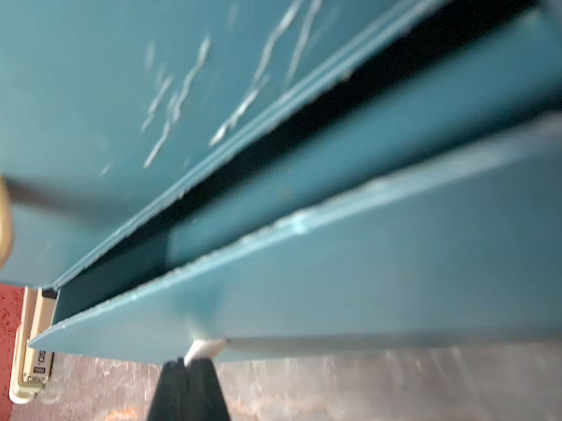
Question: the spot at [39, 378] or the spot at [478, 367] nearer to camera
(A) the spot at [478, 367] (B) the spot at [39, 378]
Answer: (A)

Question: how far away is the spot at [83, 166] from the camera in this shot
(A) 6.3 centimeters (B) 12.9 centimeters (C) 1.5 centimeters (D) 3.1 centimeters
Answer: (A)

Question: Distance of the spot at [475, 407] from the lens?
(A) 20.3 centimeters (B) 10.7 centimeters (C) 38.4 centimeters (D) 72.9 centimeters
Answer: (B)

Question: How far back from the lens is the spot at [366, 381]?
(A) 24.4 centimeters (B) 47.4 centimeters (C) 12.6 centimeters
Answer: (C)

